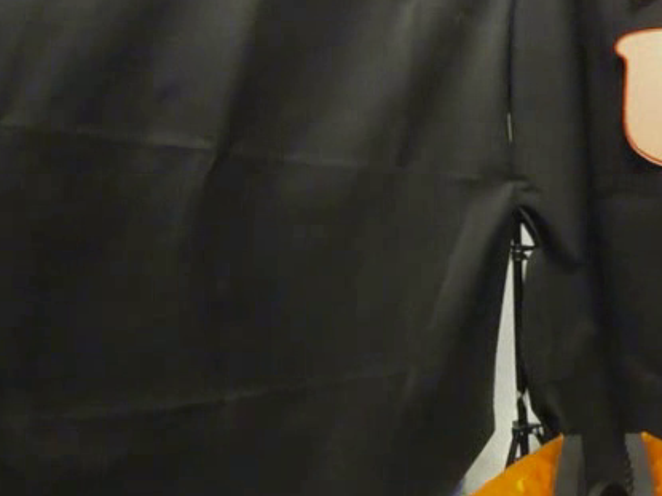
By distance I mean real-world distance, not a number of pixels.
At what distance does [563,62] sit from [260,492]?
3.840 feet

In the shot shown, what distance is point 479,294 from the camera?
3.422ft

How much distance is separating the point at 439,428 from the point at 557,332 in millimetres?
398

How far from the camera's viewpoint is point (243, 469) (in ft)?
2.455

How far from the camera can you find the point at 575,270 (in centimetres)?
108.1

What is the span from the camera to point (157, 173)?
690 millimetres

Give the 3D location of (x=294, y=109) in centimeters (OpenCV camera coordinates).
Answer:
(-7.3, -24.1, 81.4)

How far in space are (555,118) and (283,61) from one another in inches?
25.35

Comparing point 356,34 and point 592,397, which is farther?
point 592,397

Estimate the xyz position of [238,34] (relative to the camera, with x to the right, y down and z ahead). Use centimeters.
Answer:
(-17.8, -35.3, 74.6)

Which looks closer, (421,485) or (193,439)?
(193,439)

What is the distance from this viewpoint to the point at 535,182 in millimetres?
1095

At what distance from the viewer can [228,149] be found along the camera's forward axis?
2.471ft

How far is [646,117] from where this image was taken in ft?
2.844

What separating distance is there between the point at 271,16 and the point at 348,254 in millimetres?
459

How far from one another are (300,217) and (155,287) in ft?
0.874

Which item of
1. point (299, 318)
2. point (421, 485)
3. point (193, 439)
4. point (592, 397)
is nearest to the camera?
point (193, 439)

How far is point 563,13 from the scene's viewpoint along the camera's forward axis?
105.0 centimetres

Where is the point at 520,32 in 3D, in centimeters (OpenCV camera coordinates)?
(41.2, -60.5, 111.7)

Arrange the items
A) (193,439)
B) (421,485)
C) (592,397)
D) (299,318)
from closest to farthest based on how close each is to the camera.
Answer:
(193,439) < (299,318) < (421,485) < (592,397)

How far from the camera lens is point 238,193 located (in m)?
0.767

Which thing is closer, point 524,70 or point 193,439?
point 193,439

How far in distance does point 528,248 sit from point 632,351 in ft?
1.189
